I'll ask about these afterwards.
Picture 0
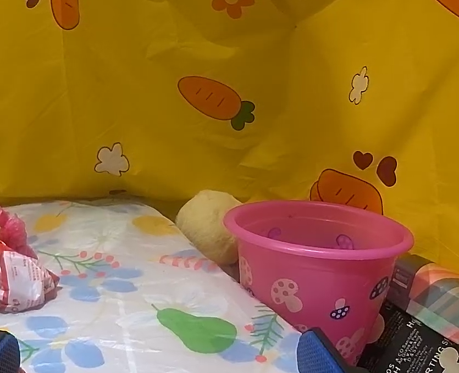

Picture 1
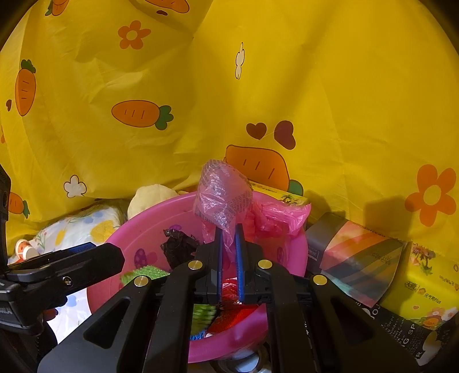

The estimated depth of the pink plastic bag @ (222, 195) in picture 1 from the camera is 11.8 cm.
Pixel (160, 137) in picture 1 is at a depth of 44.9 cm.
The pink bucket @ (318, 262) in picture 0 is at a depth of 31.3 cm.
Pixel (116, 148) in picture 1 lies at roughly 39.9 cm from the camera.
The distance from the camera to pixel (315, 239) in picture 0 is 51.9 cm.
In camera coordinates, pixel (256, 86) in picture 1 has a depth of 24.6 cm.
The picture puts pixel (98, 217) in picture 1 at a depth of 35.0 cm.
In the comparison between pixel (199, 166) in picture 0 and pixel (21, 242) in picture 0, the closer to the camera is pixel (21, 242) in picture 0.
